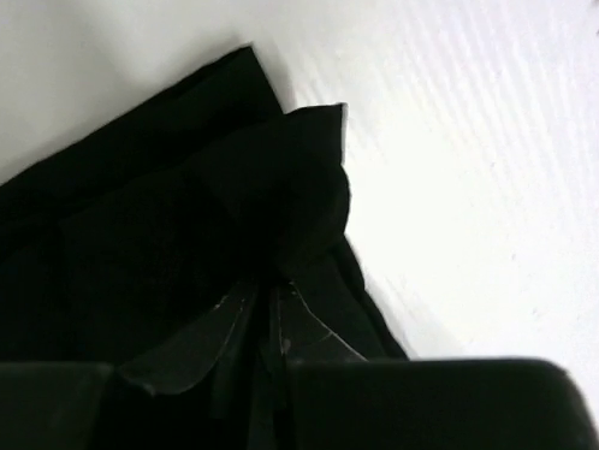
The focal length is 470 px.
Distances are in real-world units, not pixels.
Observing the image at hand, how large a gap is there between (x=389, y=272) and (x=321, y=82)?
0.077 m

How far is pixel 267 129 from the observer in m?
0.138

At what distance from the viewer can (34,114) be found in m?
0.124

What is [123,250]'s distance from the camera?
147 millimetres

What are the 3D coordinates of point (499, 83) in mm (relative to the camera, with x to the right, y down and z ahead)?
(69, -48, 162)

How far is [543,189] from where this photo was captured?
7.38 inches

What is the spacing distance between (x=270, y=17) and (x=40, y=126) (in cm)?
7.0

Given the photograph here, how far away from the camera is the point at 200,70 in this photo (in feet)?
0.432

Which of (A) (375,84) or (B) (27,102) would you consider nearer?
(B) (27,102)

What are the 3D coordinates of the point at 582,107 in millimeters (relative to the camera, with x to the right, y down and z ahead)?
(106, -44, 177)

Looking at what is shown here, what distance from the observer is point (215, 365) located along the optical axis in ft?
0.251

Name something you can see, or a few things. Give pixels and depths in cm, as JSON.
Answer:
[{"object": "trouser-leg fabric", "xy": [300, 196], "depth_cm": 14.5}]

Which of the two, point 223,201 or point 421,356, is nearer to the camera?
point 223,201

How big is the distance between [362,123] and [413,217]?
0.042 m

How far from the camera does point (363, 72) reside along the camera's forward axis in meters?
0.146

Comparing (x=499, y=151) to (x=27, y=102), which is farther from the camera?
(x=499, y=151)

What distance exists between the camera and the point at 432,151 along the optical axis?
165 millimetres

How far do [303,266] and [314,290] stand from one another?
0.049 feet
